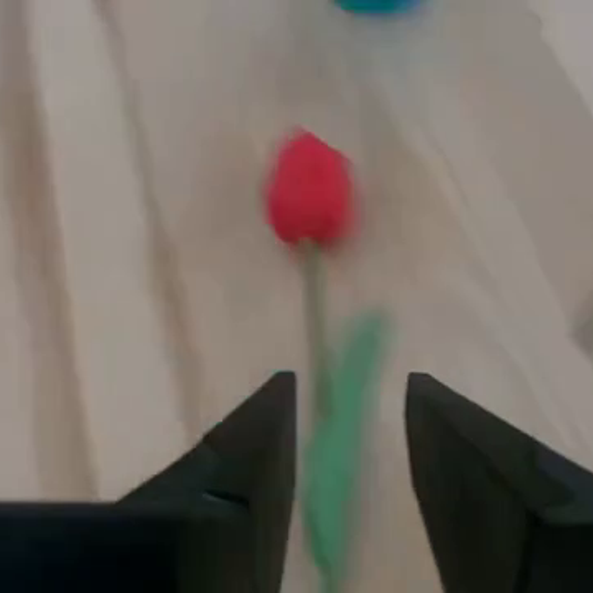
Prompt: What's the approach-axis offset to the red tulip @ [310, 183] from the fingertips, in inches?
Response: 4 inches

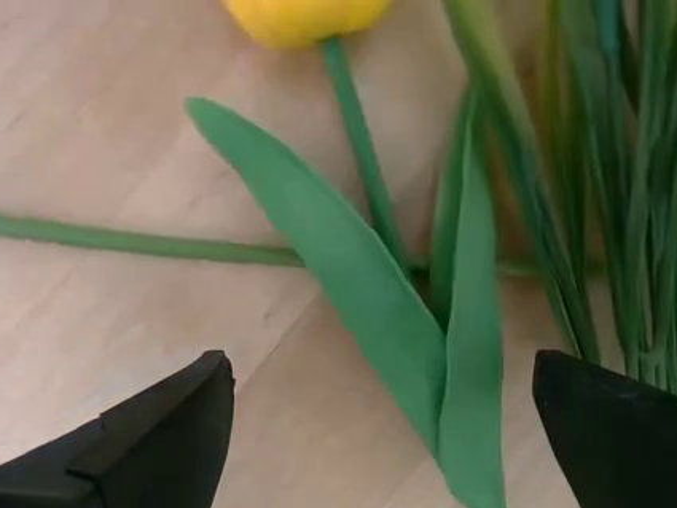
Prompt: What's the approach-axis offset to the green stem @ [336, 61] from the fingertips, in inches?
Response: 1 inch

